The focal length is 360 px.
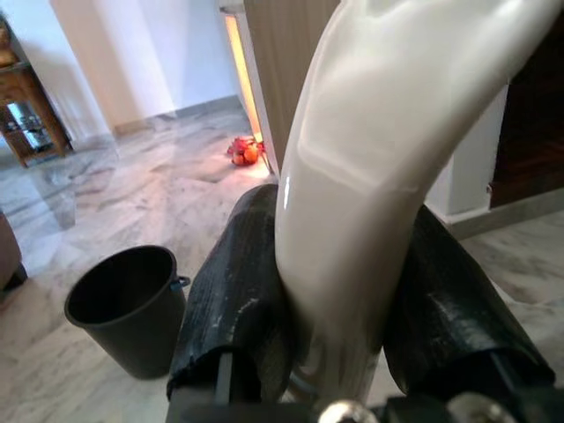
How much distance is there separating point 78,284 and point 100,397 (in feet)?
1.02

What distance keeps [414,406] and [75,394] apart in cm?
118.7

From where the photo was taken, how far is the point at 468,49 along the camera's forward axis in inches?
2.54

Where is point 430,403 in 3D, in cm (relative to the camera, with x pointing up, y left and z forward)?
(-3.9, -2.9, 7.0)

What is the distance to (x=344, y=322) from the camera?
0.06 meters

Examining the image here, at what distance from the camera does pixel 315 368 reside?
68 millimetres

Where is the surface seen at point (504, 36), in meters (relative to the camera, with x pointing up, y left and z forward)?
(0.029, -0.038, 0.062)

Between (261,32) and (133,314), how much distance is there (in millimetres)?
924

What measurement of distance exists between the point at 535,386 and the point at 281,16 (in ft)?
4.10

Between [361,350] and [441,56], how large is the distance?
0.186 feet

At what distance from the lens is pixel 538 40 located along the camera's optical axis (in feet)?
0.21

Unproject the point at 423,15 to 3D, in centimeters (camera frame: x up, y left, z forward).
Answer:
(3.6, -2.6, 6.7)

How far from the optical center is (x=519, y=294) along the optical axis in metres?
0.97

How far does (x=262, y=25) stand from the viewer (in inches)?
45.22

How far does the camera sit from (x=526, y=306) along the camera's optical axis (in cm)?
93.8

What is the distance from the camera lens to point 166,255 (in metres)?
1.01

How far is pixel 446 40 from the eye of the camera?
66 millimetres

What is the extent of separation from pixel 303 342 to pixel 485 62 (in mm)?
60
